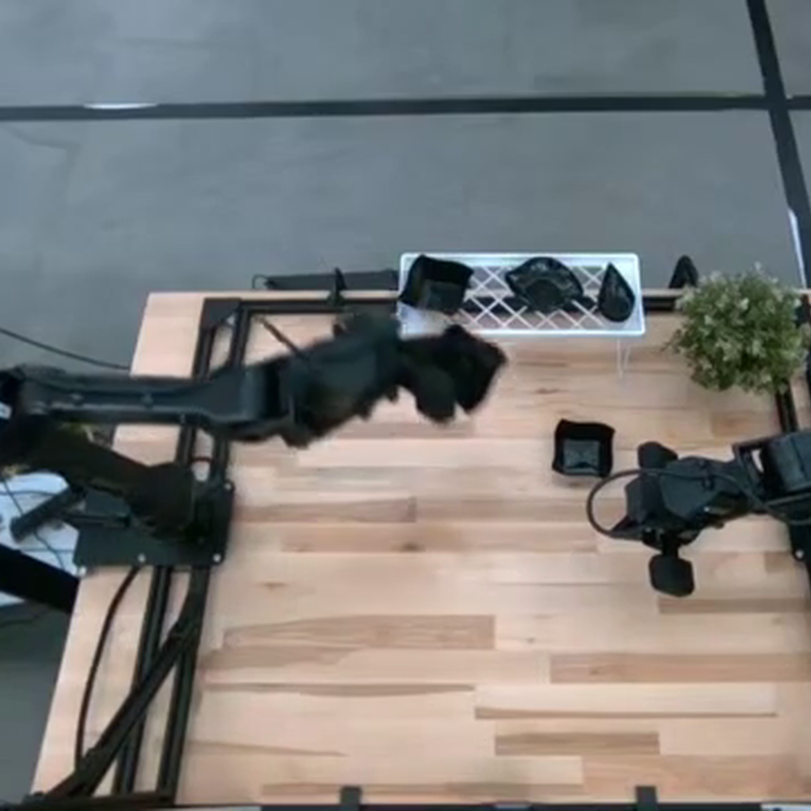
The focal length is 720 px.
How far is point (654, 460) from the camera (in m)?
0.890
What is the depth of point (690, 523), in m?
0.832
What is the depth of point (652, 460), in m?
0.890
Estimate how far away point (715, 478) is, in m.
0.732
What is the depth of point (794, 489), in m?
0.743
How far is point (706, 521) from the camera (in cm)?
82.1
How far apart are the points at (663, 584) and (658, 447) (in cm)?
17.4
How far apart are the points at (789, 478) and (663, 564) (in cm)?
17.3
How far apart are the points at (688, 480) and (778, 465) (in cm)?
9.9
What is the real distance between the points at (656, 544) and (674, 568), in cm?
4.6
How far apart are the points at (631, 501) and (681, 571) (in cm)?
10.0
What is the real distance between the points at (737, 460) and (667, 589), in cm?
16.9
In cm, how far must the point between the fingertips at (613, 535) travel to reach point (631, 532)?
4.2
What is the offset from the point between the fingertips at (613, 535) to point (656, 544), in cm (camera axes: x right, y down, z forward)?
4.0, -0.2, -7.2
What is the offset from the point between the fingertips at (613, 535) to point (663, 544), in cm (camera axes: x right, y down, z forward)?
4.5, -0.5, -8.4
